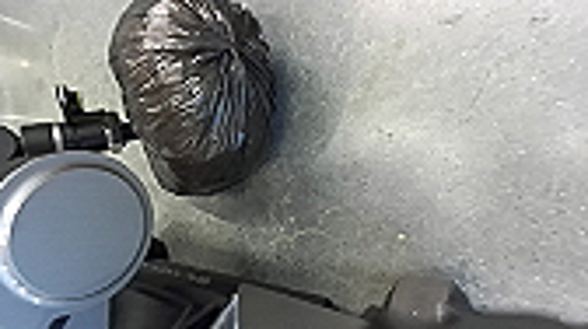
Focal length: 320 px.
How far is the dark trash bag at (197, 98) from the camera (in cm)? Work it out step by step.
Actual size ≈ 18.4 cm
Opposite edges: (124, 98), (271, 98)
Size in the image = 271 - 124 = 147 px
Distance = focal length * actual size / size in the image = 320 * 18.4 / 147 = 40.1 cm
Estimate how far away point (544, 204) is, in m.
0.324
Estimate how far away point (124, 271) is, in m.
0.301
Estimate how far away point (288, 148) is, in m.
0.501
